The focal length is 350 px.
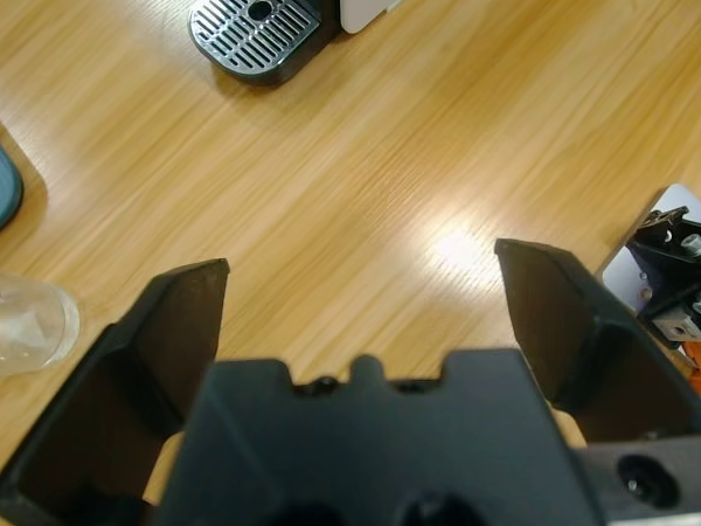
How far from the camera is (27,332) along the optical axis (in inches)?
8.43

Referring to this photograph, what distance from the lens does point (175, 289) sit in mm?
93

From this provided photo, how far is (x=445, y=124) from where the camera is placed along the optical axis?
288mm

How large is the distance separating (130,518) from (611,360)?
98mm

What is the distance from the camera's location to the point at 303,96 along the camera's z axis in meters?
0.290

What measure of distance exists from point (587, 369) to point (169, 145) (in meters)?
0.305

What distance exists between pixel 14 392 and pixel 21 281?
0.296 feet

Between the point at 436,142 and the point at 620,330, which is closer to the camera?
the point at 620,330

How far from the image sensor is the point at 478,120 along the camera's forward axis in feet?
0.948

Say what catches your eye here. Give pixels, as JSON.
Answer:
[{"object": "glass", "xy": [23, 334]}]

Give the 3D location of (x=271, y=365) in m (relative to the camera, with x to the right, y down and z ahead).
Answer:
(-0.014, 0.018, 0.060)

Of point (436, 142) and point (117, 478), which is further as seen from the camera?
point (436, 142)

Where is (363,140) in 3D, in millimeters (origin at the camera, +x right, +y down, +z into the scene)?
(11, -97, 285)

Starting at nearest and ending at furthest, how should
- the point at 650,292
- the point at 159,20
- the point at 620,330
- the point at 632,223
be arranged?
the point at 620,330 → the point at 650,292 → the point at 632,223 → the point at 159,20

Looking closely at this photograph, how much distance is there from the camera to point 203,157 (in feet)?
0.917

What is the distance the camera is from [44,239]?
10.49 inches

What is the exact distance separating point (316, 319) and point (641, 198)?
281mm

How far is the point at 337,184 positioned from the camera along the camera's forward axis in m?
0.278
